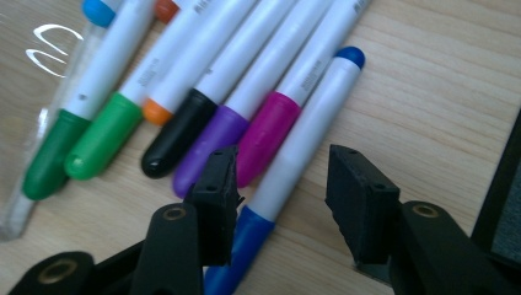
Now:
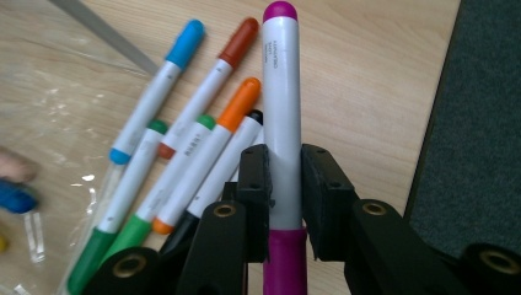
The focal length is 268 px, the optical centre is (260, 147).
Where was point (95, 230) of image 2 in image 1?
[61, 112]
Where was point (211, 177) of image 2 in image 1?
[233, 45]
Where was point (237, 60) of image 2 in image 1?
out of view
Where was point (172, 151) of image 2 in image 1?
[175, 9]
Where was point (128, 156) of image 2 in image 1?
[112, 12]
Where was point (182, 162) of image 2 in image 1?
[190, 22]
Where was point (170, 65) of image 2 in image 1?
out of view
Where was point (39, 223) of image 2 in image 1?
out of view
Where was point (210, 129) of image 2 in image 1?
out of view
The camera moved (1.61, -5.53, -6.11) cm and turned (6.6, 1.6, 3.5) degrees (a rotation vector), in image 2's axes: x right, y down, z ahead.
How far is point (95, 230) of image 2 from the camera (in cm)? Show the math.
Match in image 1: (61, 112)
Lens distortion: small
Without the rotation = (61, 112) rotated by (-6.6, -1.6, -3.5) degrees = (49, 155)
Disparity in y = 155 − 230 = -75 px
Pixels from centre = 155 − 147 = 8 px
Depth = (focal length × move down − pixels from centre × move ahead) ÷ disparity = (268 × (-5.53) − 8 × (-6.11)) ÷ (-75) = (-1482.04 − (-48.88)) ÷ (-75) = -1433.16 ÷ (-75) = 19.1 cm
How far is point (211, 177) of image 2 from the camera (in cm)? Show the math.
Match in image 1: (233, 45)
Lens distortion: small
Without the rotation = (233, 45) rotated by (-6.6, -1.6, -3.5) degrees = (221, 81)
Disparity in y = 81 − 177 = -96 px
Pixels from centre = 81 − 147 = -66 px
Depth = (focal length × move down − pixels from centre × move ahead) ÷ disparity = (268 × (-5.53) − (-66) × (-6.11)) ÷ (-96) = (-1482.04 − 403.26) ÷ (-96) = -1885.3 ÷ (-96) = 19.6 cm
